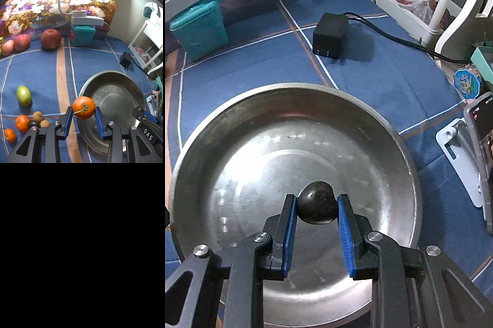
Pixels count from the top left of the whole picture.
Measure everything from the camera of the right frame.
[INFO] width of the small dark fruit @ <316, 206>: 2.4 centimeters
